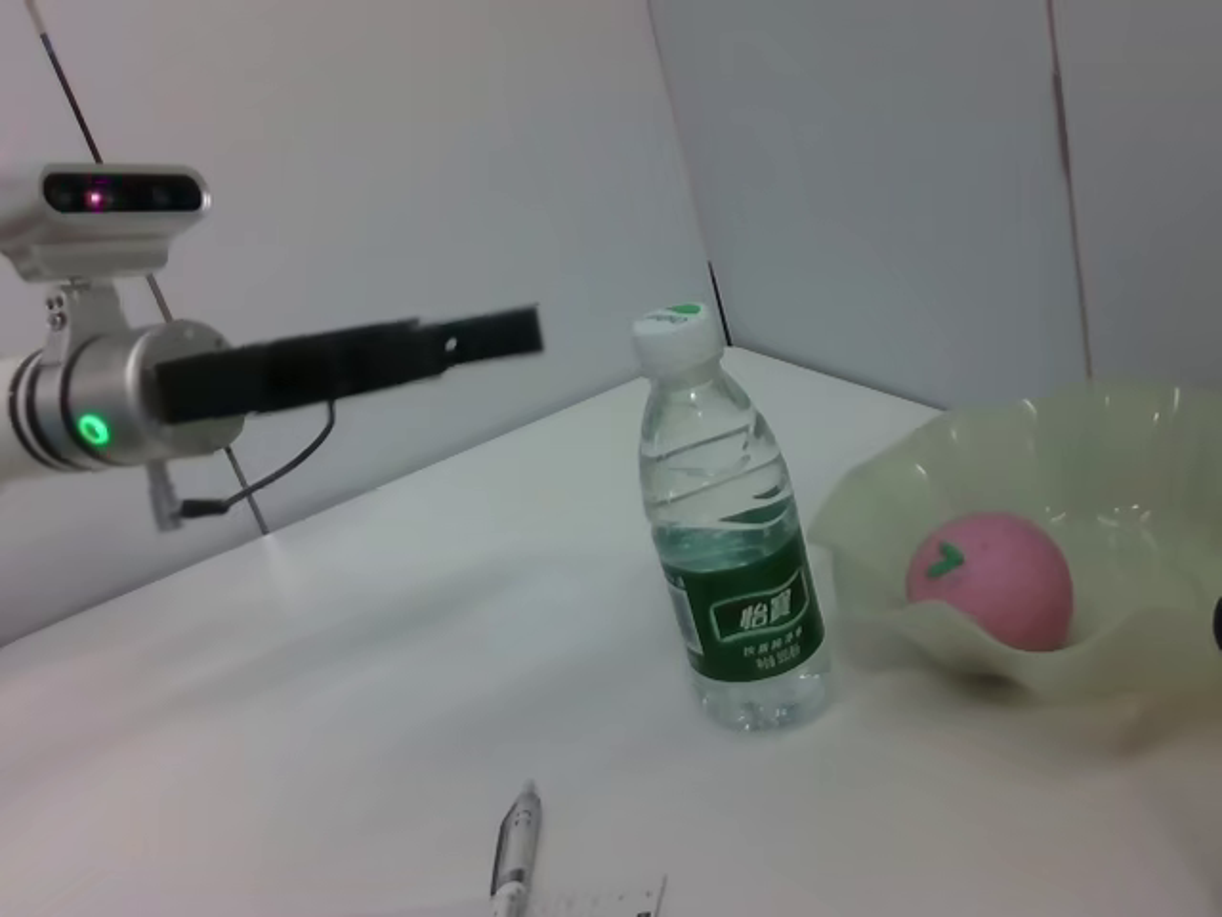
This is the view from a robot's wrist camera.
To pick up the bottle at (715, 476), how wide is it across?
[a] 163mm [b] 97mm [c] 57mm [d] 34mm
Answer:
c
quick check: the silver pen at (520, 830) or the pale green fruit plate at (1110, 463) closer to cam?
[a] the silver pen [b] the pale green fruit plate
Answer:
a
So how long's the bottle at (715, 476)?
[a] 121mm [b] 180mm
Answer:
b
